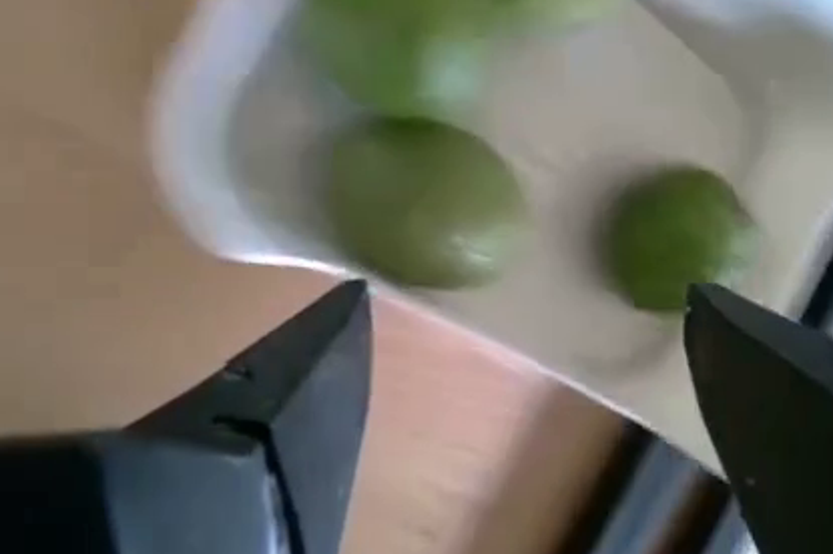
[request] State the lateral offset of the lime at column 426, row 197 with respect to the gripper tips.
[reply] 2.3cm left
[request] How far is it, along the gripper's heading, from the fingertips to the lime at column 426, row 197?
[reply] 6.6cm
